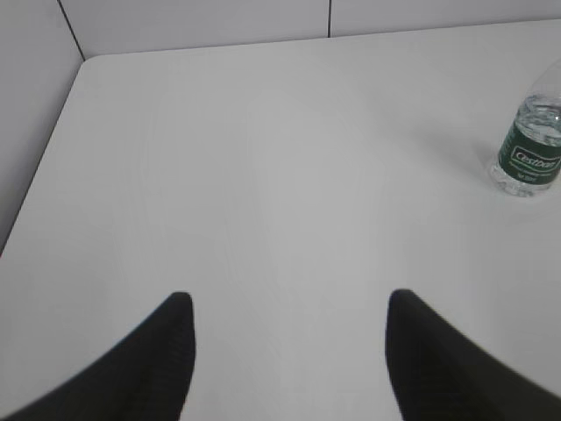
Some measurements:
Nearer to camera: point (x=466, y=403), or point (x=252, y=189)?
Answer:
point (x=466, y=403)
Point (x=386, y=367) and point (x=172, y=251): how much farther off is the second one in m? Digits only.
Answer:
0.079
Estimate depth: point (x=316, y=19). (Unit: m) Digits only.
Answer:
0.640
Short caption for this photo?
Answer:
Gripper over a mostly bare white surface
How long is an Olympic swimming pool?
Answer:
An Olympic swimming pool is 50 metres long.
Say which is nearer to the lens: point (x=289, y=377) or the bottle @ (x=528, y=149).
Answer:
point (x=289, y=377)
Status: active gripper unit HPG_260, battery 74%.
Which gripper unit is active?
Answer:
The active gripper unit is HPG_260.
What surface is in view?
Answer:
A plain white surface, like a tabletop, fills most of the view.
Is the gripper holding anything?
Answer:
No, the gripper isn't holding anything.
